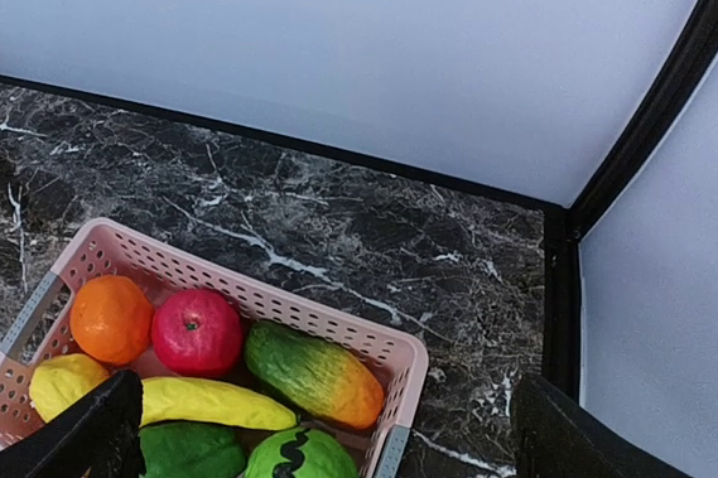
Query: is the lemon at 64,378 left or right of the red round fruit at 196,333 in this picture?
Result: left
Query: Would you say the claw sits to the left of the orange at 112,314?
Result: no
